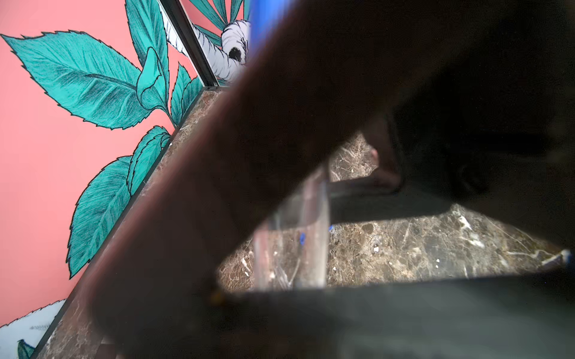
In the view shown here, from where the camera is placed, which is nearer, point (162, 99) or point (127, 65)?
point (127, 65)

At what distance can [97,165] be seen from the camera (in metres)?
0.401

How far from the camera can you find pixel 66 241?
0.365 meters

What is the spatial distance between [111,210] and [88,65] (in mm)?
269

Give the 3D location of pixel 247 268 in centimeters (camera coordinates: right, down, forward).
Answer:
(-5.7, 14.2, 32.3)

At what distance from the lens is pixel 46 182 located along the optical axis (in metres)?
0.335

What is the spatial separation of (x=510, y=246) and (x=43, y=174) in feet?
2.334

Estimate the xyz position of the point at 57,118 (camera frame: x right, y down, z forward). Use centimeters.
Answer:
(-38.0, -8.8, 34.0)

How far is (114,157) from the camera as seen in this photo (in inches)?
16.86

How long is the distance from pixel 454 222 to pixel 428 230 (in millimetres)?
41

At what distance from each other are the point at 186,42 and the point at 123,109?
0.813 ft

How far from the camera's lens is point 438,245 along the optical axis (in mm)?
290

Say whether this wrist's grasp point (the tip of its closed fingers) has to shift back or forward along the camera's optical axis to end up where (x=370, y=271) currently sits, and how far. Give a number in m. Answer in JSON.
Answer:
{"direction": "forward", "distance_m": 0.195}

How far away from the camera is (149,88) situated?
1.591ft

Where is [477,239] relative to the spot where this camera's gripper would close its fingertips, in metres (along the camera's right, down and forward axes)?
(0.277, 0.037, 0.190)

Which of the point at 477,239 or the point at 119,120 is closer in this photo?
the point at 477,239

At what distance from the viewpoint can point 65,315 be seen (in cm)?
33.7

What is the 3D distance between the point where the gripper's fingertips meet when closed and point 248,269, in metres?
0.251

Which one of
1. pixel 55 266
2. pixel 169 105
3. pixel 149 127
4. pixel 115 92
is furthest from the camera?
pixel 169 105

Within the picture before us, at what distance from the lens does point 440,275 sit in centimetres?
27.3

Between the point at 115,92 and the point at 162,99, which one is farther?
the point at 162,99

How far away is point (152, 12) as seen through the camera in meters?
0.467

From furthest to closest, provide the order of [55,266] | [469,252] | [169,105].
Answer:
[169,105], [55,266], [469,252]

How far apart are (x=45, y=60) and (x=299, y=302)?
1.686ft

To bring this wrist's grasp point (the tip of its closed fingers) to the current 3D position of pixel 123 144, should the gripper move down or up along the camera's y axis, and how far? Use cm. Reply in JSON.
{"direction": "up", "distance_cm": 11.1}

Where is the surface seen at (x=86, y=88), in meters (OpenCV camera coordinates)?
(-0.361, -0.148, 0.370)

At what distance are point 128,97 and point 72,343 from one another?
0.424 m
